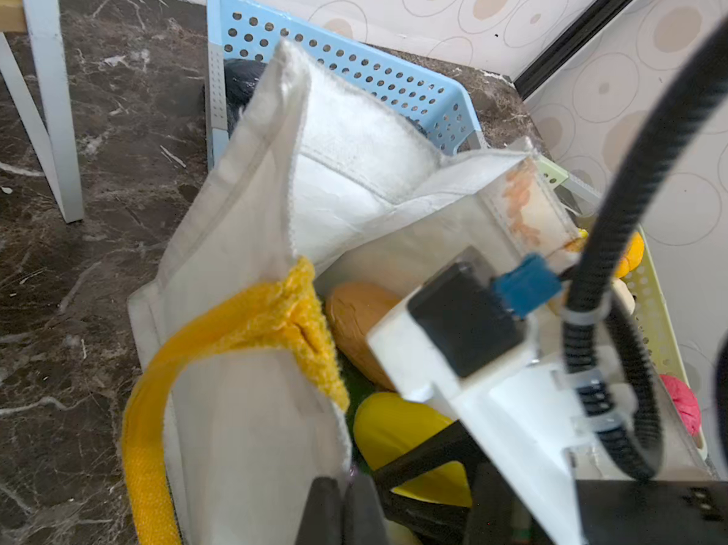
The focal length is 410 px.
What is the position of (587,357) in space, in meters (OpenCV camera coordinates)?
(0.069, 0.025, 0.132)

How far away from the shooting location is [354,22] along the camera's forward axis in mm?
556

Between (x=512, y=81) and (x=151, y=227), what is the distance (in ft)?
2.456

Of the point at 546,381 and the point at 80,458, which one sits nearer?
the point at 546,381

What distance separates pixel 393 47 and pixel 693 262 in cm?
55.3

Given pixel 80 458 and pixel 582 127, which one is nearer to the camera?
pixel 80 458

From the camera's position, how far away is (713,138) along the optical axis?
62.2cm

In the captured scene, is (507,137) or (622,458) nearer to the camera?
(622,458)

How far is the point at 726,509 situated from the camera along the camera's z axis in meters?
0.130

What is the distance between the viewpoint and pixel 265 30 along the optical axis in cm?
38.5

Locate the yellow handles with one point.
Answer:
[152,439]

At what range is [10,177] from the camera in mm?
273

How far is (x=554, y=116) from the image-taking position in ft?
2.598

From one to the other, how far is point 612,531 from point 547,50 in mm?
816

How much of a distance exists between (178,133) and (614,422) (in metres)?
0.371

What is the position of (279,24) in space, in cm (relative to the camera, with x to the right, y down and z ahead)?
(-8.4, -22.6, 39.0)

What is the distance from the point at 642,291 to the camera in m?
0.543

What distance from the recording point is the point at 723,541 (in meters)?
0.124
